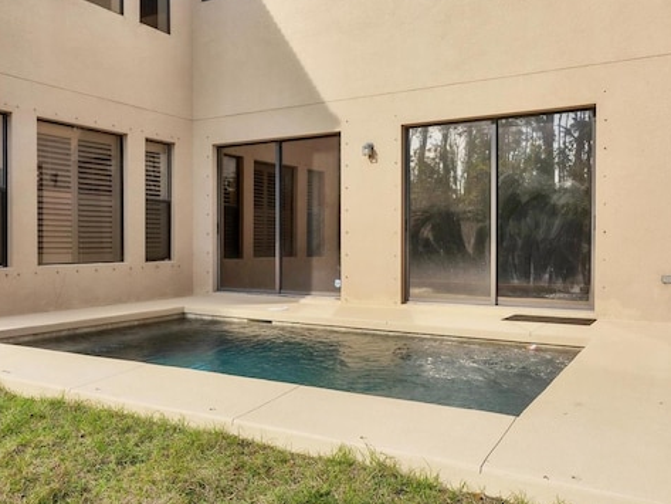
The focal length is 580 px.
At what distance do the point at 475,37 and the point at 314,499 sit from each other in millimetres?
6414

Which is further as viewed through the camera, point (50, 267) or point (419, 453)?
point (50, 267)

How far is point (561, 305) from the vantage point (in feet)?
23.2

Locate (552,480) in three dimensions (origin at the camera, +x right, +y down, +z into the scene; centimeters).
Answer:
(82, 87, 228)

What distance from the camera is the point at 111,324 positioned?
6781 millimetres

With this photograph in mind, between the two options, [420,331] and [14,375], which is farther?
[420,331]

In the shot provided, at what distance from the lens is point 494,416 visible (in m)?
3.04

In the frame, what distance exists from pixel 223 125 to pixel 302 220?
2.03 m

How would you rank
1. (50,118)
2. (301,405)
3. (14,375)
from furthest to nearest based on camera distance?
(50,118) → (14,375) → (301,405)

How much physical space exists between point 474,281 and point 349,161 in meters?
2.36

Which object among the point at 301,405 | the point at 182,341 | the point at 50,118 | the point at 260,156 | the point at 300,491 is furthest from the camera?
the point at 260,156

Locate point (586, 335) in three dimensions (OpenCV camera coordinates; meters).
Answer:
(2.34, 0.78, 5.57)

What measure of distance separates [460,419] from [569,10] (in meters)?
5.65

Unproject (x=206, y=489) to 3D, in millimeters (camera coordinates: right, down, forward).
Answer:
(-532, 973, 2385)

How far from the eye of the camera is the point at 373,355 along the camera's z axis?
5399mm

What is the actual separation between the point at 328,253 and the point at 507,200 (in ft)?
8.64

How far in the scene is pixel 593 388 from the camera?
3.74 m

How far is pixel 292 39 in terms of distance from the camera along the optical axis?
846 centimetres

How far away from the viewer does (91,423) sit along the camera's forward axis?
3.06 m

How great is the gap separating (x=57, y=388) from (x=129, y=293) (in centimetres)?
491

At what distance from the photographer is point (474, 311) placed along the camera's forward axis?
7.11 meters

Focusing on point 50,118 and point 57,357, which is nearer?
point 57,357

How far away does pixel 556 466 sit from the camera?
242 centimetres
